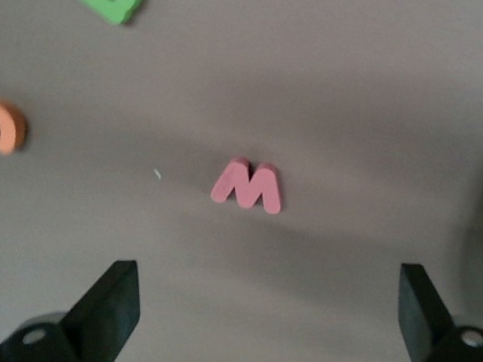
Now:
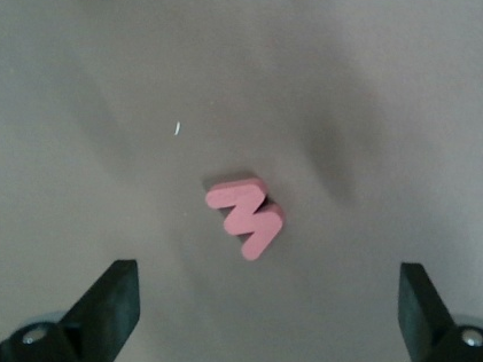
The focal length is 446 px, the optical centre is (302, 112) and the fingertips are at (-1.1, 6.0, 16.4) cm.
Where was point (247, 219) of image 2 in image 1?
[250, 188]
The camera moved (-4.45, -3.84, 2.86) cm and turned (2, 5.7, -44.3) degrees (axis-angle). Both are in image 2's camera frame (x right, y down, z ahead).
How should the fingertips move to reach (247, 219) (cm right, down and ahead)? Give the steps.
In image 1: (250, 188)
Lens distortion: small
Corrected for the turn = (250, 188) rotated by (-2, -5.7, 44.3) degrees = (163, 128)
Parallax in y = 128 − 219 = -91 px
Pixels from centre = 128 − 112 = 16 px
Depth = (focal length × move down − pixels from centre × move ahead) / parallax = (446 × (-3.84) − 16 × 2.86) / (-91) = (-1712.64 − 45.76) / (-91) = -1758.4 / (-91) = 19.3 cm
Right of the camera = (x − centre x) × depth / focal length = (247 − 302) × 19.3 / 446 = -2.4 cm
Down from the camera = (y − centre y) × depth / focal length = (219 − 112) × 19.3 / 446 = 4.6 cm
Offset = (right, down, depth) − fingertips = (-2.4, 4.6, 19.3) − (-1.1, 6.0, 16.4) = (-1.3, -1.4, 2.9) cm
Between the fingers? no
